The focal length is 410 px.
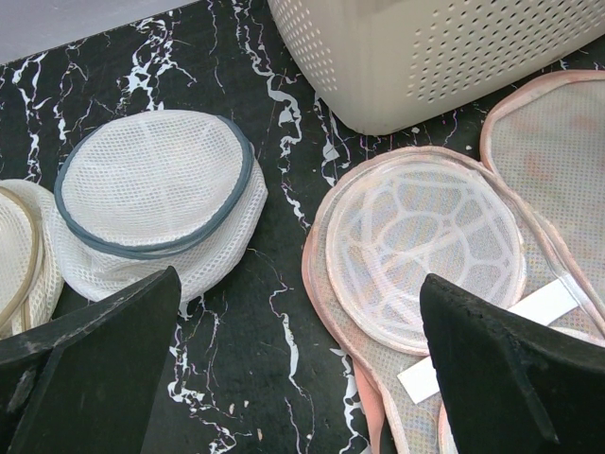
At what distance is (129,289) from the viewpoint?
0.12 meters

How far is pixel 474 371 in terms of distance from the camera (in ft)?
0.33

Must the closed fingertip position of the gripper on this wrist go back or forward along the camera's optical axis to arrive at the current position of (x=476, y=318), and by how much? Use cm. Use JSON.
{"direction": "back", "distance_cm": 5.0}

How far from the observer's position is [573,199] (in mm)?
322

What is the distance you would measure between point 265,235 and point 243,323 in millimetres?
78

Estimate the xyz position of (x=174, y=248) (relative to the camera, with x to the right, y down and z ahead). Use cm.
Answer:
(-9.6, 1.6, 30.5)

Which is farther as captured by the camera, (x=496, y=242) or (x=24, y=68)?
(x=24, y=68)

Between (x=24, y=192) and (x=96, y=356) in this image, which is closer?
(x=96, y=356)

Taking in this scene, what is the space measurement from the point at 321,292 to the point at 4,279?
27.7 cm

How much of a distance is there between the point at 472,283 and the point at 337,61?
0.19 metres

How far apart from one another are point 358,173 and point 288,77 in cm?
14.4

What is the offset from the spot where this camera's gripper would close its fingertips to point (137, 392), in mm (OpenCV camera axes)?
(-44, 26, -36)

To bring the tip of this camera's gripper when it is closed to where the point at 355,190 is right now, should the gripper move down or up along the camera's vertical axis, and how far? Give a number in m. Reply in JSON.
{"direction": "up", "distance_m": 0.050}

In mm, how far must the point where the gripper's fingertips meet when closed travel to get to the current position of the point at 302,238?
201

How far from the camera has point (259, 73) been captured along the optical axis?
42.7cm

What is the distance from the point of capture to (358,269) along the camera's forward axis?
0.32 meters

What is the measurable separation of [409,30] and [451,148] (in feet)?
0.44

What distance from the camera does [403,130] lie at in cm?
37.3

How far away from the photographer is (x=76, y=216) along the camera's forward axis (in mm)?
319

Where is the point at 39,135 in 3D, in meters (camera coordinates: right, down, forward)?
(-0.289, -0.100, 0.446)

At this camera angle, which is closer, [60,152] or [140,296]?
[140,296]

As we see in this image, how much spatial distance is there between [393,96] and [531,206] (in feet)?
0.46

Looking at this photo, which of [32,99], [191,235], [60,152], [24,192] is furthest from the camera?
[32,99]

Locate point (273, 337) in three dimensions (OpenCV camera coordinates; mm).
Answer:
(-23, 87, 324)

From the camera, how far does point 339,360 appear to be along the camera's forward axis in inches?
12.16

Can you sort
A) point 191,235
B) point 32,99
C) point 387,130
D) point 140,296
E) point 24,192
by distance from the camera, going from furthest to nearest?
point 32,99, point 24,192, point 387,130, point 191,235, point 140,296

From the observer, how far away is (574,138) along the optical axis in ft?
1.12
